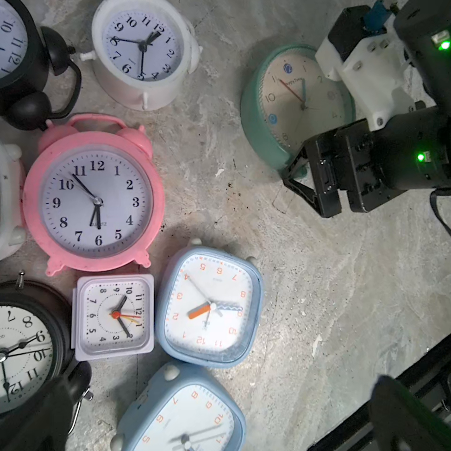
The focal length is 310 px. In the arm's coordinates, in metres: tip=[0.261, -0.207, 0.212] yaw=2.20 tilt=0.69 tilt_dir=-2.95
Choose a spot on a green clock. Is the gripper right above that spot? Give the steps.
Green clock: at (283, 104)
Spot straight below the gripper: (150, 304)
Gap right in the image ≈ 0.127 m
Gap up in the image ≈ 0.182 m
Image right, in the arm's axes = (cos(yaw), sin(yaw)) = (cos(2.20), sin(2.20)) = (-0.589, 0.808)
Image up, in the arm's axes = (-sin(yaw), cos(yaw)) = (-0.808, -0.589)
Move = gap right × image right + gap up × image up = 0.127 × (-0.589, 0.808) + 0.182 × (-0.808, -0.589) = (-0.222, -0.005) m
New position = tip + move = (0.261, -0.207) + (-0.222, -0.005) = (0.039, -0.212) m
Length of the move = √((-0.222)² + (-0.005)²) = 0.222 m
Lined up (within 0.02 m)? 0.222 ≥ 0.02, so no
